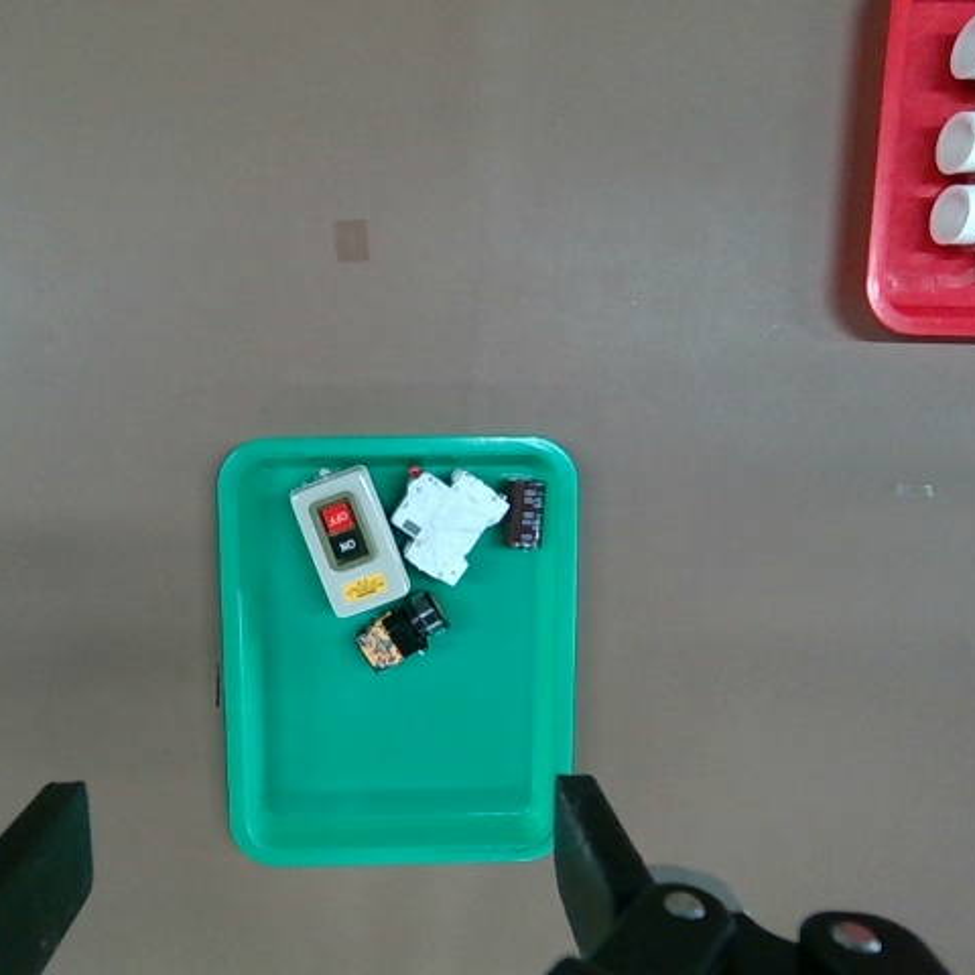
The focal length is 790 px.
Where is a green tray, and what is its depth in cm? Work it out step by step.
Pixel: (425, 760)
Edges: (397, 437), (397, 862)
Span in the image = 862 - 437 = 425 px
Actual span ≈ 32.8 cm
Distance from the camera = focal length × actual span / span in the image = 790 × 32.8 / 425 = 61.0 cm
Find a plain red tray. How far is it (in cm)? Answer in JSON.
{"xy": [927, 289], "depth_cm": 58.7}
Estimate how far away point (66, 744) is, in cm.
62.3
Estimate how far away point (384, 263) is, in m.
0.58
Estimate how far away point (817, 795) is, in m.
0.64
